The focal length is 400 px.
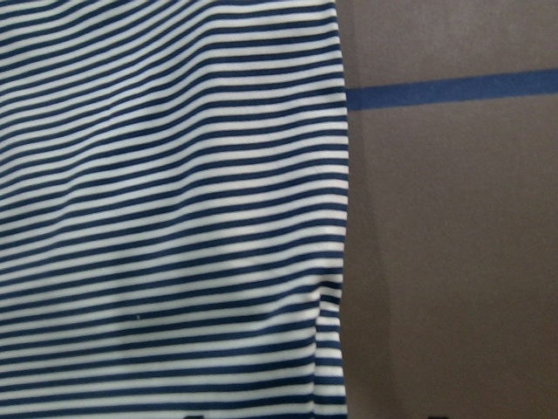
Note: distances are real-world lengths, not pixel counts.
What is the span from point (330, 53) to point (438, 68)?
0.05m

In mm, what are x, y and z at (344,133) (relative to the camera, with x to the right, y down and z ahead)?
(28, -32, 172)

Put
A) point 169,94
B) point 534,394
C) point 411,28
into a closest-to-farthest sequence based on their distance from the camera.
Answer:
1. point 534,394
2. point 411,28
3. point 169,94

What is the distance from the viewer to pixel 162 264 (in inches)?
7.05

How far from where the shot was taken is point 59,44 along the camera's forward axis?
0.22m

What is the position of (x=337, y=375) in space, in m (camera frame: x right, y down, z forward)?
(0.022, 0.065, 0.157)

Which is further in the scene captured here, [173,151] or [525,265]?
[173,151]

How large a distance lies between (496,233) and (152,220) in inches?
5.77

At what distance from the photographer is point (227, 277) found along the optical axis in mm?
169

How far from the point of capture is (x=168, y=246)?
18.0 centimetres

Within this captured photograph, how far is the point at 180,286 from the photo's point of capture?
0.574ft

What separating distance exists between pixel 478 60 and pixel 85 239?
192 mm

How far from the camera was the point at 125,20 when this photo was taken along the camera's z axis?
0.676 ft

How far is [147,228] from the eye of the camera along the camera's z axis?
0.19 metres

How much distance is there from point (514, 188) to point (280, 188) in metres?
0.09

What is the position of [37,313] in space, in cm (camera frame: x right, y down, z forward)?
(-11.6, 5.1, 19.3)

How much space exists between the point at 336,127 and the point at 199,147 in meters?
0.06

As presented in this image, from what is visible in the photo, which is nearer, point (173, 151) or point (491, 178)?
point (491, 178)

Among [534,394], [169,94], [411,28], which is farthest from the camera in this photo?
[169,94]

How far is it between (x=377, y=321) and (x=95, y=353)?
0.13 meters

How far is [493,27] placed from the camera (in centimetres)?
16.6

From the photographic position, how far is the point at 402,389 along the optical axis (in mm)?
157

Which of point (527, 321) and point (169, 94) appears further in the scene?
point (169, 94)
